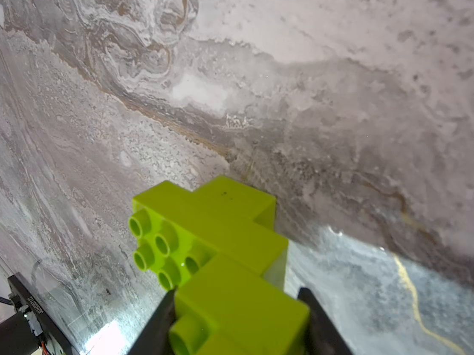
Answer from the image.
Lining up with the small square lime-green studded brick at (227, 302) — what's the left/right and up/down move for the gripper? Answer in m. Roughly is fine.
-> 0.00 m to the left, 0.02 m up
